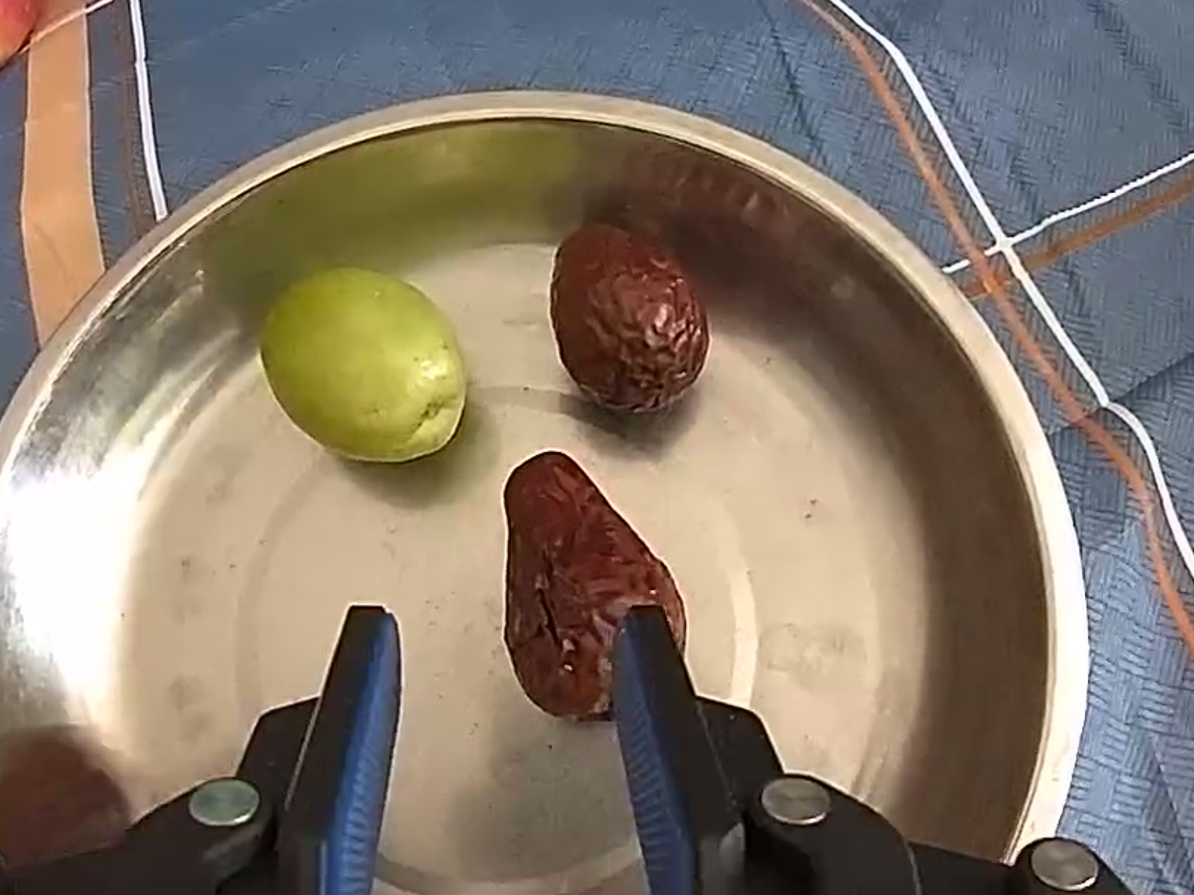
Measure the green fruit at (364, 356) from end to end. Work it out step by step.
Physical size ≈ 3.8 cm
Edge pixels: (341, 453), (385, 275)
Size in pixels = √((385 − 341)² + (453 − 275)²) = 183 px
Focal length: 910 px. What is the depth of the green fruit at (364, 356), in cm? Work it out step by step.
Depth = focal length × physical size ÷ size in pixels = 910 × 3.8 ÷ 183 = 18.9 cm
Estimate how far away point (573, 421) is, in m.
0.197
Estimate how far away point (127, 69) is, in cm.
25.8
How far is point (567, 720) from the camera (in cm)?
17.3
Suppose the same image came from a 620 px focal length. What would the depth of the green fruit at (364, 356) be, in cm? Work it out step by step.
Depth = focal length × physical size ÷ size in pixels = 620 × 3.8 ÷ 183 = 12.9 cm
